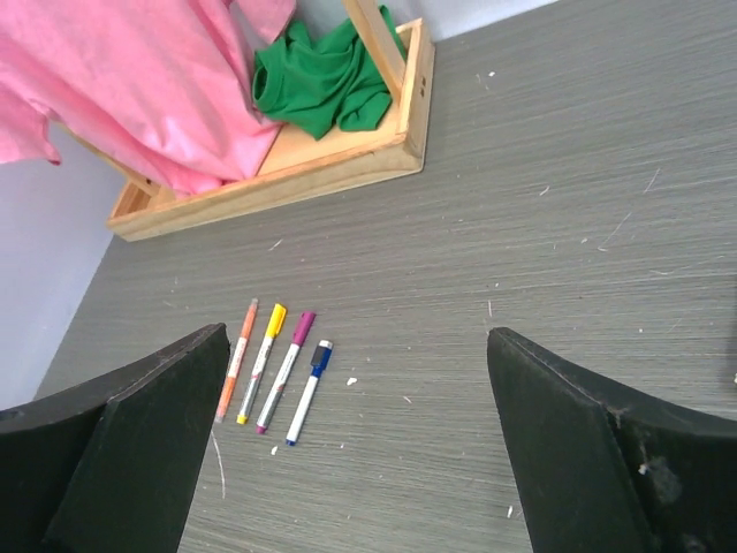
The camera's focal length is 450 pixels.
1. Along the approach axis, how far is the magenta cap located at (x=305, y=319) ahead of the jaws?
8.4 inches
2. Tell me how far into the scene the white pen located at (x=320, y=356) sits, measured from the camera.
18.6 inches
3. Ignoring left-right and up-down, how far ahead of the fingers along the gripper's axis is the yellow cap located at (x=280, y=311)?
9.2 inches
